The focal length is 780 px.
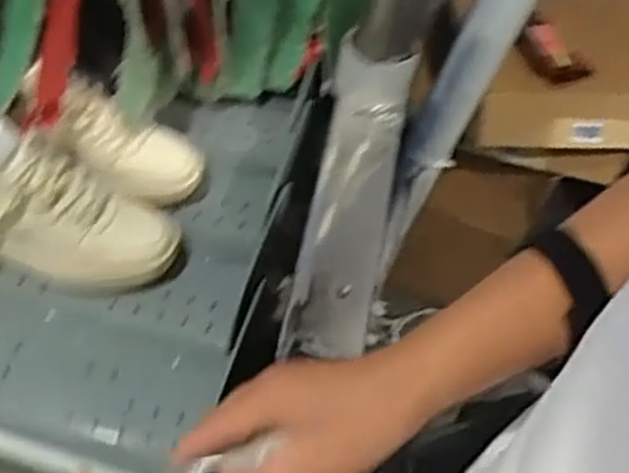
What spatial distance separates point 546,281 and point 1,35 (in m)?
0.567

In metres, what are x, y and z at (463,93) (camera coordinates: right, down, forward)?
(0.199, -0.195, 1.100)

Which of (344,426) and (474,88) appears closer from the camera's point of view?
(344,426)

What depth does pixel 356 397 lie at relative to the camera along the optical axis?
1.520 ft

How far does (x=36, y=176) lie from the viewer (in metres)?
0.715

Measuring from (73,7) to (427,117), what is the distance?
22.40 inches

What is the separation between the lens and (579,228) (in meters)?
0.490

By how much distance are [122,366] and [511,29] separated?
63.6 centimetres

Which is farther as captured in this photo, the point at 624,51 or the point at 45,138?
the point at 624,51

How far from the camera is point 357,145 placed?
0.941 metres

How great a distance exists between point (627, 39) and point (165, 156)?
0.831 m

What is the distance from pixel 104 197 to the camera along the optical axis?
74.1 cm

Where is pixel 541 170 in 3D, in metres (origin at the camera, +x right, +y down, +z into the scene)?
(0.368, -0.111, 1.365)

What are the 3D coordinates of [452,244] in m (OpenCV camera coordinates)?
(0.247, 0.013, 1.501)

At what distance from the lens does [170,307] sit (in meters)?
0.768

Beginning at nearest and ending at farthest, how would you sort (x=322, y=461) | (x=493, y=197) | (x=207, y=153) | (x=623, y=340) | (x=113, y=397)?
(x=623, y=340)
(x=322, y=461)
(x=113, y=397)
(x=207, y=153)
(x=493, y=197)

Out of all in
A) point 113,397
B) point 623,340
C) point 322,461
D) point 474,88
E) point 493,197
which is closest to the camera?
point 623,340

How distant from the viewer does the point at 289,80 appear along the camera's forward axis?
0.924 metres

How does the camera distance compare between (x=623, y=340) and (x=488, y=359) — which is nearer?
(x=623, y=340)

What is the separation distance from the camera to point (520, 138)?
1264 millimetres

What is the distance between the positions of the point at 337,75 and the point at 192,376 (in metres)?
0.392

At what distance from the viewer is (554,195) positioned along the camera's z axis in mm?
1373

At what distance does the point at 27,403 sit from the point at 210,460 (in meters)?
0.272
